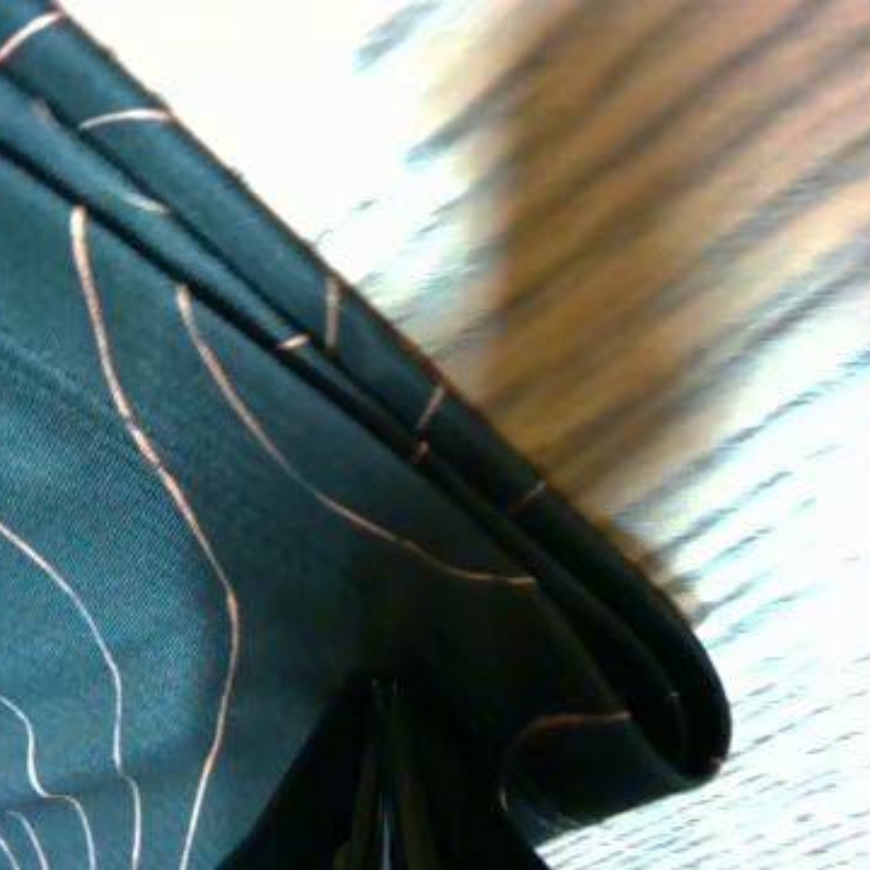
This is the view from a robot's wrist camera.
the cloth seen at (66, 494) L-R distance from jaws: 35 mm to the left
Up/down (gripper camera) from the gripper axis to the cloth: Up
